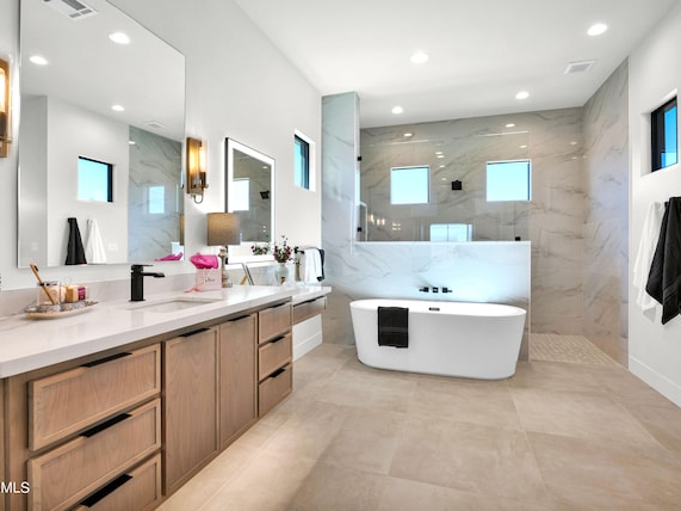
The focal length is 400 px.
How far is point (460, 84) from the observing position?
4616 millimetres

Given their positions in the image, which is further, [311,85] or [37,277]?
[311,85]

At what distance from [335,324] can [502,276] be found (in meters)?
1.95

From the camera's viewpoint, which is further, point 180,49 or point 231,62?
point 231,62

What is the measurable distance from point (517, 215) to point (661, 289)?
2717 mm

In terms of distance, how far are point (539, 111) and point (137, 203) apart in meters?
5.44

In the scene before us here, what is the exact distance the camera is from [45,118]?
67.3 inches

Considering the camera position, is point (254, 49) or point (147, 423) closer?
point (147, 423)

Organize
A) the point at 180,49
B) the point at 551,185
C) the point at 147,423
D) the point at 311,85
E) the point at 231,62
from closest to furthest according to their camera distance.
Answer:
1. the point at 147,423
2. the point at 180,49
3. the point at 231,62
4. the point at 311,85
5. the point at 551,185

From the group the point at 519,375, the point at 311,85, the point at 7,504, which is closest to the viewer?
the point at 7,504

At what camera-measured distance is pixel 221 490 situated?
1.83 metres

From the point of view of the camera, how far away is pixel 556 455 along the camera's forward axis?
2237 millimetres

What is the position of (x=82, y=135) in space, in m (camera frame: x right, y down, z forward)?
(-1.25, -0.58, 1.88)

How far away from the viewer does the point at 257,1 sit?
9.94ft

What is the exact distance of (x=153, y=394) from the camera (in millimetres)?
1592

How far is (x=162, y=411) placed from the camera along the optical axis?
1.65 m

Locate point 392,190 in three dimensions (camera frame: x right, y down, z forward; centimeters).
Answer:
(80, -100, 614)

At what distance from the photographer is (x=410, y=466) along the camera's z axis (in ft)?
6.89

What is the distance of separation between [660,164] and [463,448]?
3.02 meters

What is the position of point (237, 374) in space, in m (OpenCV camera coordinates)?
(-0.58, 0.67, 2.23)

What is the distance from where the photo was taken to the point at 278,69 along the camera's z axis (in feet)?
12.4

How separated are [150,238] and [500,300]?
350 centimetres

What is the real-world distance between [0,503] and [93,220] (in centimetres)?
125
